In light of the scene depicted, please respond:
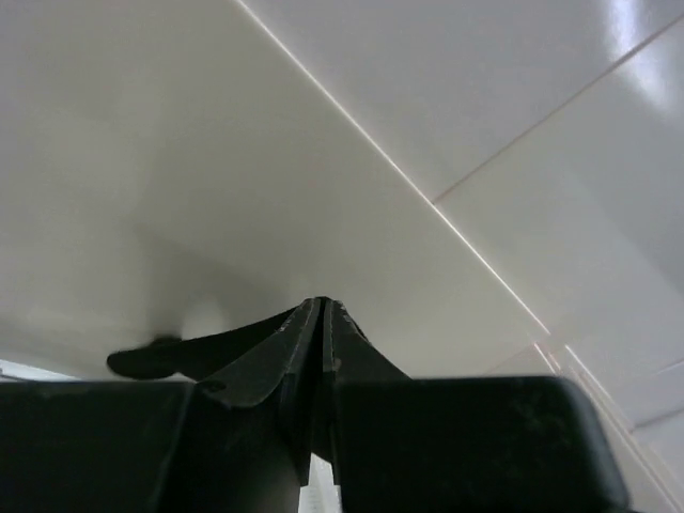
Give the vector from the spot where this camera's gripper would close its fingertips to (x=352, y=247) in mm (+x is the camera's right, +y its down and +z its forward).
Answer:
(29, -36, 402)

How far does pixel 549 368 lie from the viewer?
34.13 inches

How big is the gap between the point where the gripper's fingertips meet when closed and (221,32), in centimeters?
29.9

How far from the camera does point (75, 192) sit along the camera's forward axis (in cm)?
41.0

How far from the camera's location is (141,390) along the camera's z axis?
0.112ft

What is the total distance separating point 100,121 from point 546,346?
0.921 metres

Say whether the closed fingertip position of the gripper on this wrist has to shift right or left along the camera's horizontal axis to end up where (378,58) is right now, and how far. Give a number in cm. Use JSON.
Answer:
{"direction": "right", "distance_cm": 4.8}

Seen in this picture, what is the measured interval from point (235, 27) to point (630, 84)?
0.456m

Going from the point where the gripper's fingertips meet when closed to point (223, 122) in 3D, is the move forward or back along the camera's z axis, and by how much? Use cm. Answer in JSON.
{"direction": "forward", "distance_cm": 24.5}

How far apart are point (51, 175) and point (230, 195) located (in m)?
0.167

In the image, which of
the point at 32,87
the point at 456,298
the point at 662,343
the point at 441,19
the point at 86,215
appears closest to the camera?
the point at 32,87

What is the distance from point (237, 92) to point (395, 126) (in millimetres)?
176

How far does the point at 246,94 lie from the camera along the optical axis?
0.383m

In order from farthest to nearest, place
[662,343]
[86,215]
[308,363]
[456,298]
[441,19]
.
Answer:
[662,343] → [456,298] → [86,215] → [441,19] → [308,363]

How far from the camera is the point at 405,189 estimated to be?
1.660 feet

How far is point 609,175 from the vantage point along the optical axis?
584 mm

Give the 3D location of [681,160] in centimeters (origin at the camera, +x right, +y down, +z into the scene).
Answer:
(50.0, -14.6, 59.4)

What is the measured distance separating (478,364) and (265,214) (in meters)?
0.631

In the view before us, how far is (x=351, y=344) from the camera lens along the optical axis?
9.8 centimetres

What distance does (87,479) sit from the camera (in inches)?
1.18

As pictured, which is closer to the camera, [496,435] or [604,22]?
[496,435]

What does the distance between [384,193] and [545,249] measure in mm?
333

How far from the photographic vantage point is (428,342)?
776 mm

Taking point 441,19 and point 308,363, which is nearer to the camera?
point 308,363

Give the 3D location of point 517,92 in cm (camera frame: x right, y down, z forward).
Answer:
(20.6, -19.1, 46.4)

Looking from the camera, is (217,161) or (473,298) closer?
(217,161)

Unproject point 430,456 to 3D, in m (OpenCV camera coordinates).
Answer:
(0.007, 0.014, 0.031)
